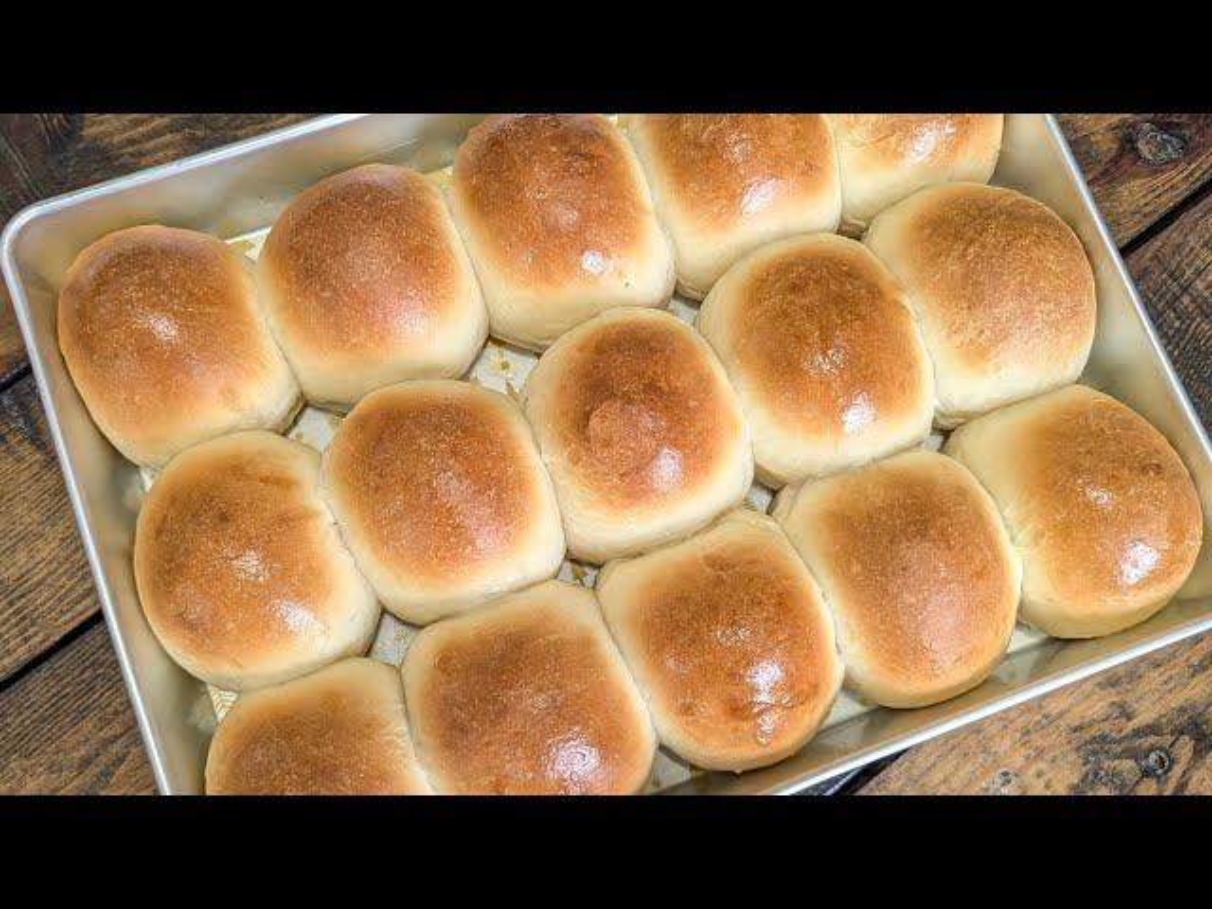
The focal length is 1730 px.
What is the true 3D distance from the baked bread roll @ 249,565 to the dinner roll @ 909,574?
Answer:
Roughly 20.8 cm.
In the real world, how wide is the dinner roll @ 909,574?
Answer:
Around 7.8 cm across.
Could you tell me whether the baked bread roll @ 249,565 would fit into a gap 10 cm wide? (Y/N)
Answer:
Y
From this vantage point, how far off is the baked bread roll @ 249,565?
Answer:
It's 54.4 cm away.
